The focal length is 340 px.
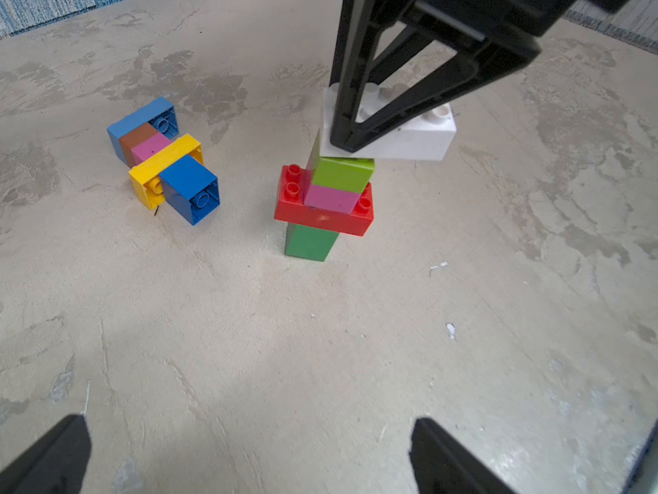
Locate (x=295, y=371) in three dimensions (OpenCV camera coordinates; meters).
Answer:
(-0.023, 0.074, 0.217)

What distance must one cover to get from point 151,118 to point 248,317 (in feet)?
0.63

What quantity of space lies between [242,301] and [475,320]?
0.536 ft

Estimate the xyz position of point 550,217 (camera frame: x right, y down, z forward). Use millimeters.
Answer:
(178, -23, 330)

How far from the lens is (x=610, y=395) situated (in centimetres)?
25.3

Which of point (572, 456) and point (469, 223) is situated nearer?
point (572, 456)

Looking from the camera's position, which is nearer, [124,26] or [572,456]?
[572,456]

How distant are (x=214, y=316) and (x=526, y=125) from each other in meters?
0.36

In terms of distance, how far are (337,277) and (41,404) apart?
0.685ft

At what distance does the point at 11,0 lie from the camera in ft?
1.21

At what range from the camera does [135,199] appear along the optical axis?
0.853ft

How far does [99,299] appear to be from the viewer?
0.695 ft

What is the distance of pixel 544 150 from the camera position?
0.38 metres

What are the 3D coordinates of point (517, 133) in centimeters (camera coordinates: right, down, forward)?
(18.1, -10.7, 38.7)

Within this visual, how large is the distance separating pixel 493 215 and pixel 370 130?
0.633 feet

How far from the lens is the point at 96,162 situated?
0.897ft

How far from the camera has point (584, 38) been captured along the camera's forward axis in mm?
522

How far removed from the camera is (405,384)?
0.747 ft

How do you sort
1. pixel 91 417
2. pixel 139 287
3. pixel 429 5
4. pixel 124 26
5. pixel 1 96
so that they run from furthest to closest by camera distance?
1. pixel 124 26
2. pixel 1 96
3. pixel 139 287
4. pixel 91 417
5. pixel 429 5

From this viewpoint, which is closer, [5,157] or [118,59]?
[5,157]

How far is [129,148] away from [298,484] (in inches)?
10.12

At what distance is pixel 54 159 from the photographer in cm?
26.7

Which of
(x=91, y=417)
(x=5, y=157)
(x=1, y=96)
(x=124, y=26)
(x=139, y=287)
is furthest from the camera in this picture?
(x=124, y=26)
